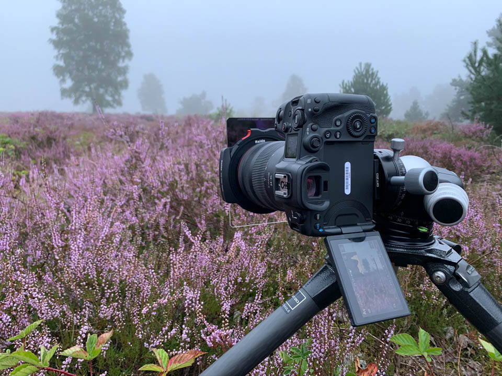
Teleop here, how wide is the tripod head at (x=414, y=197) so I can set the jaws? (Unit: m) Answer in a sentence. Answer: The tripod head at (x=414, y=197) has a width of 0.099 m.
dist the lcd screen image at (x=371, y=278) to the white knob on tripod head at (x=447, y=204)? (Unit: m) Answer in a sentence. Answer: The distance separating the lcd screen image at (x=371, y=278) and the white knob on tripod head at (x=447, y=204) is roughly 0.096 m.
Do you think the lens barrel at (x=259, y=172) or the lcd screen image at (x=371, y=278) is closer to the camera? Answer in a sentence. Answer: Of the lens barrel at (x=259, y=172) and the lcd screen image at (x=371, y=278), the shallower in depth is the lcd screen image.
Set the gripper width for the lcd screen image at (x=371, y=278): how wide is it? (Unit: m) Answer in a sentence. Answer: To fit around the lcd screen image at (x=371, y=278), the fingers should spread 0.039 m.
